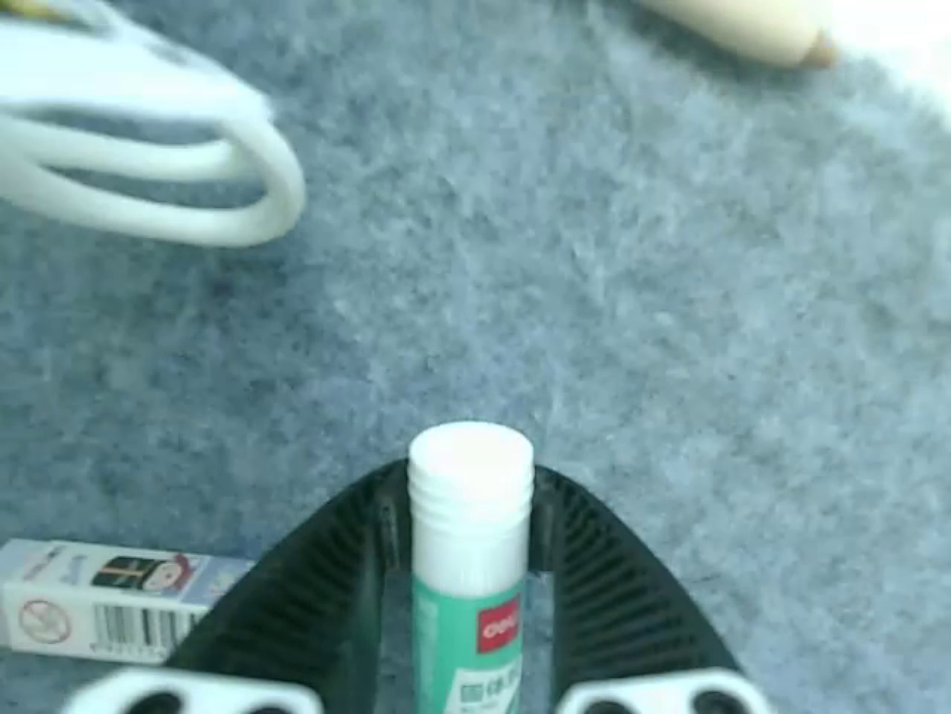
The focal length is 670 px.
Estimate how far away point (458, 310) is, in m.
0.13
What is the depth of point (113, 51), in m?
0.12
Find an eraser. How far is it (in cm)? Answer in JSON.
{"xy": [103, 598], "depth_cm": 12.7}
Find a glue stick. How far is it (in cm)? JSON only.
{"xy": [473, 521], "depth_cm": 11.0}
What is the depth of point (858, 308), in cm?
12.9
